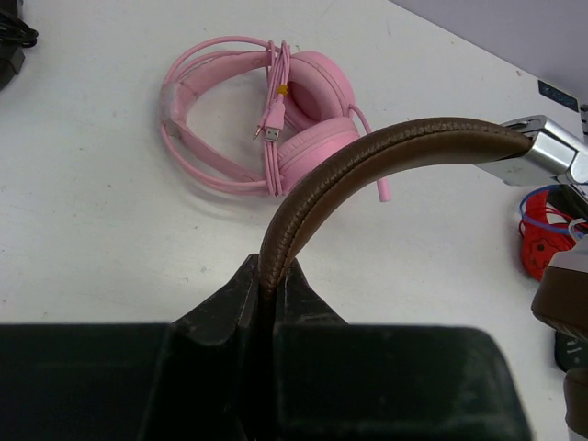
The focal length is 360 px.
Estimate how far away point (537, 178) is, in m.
0.128
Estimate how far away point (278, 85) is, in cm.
36.5
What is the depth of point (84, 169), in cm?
35.8
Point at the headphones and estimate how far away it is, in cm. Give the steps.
Pixel: (310, 96)
Edges: (180, 164), (325, 56)
Span in pixels = sqrt((325 - 180)^2 + (164 - 56)^2) = 181 px
Physical span: about 18.5 cm
Distance = focal length * physical span / span in pixels = 360 * 18.5 / 181 = 36.8 cm
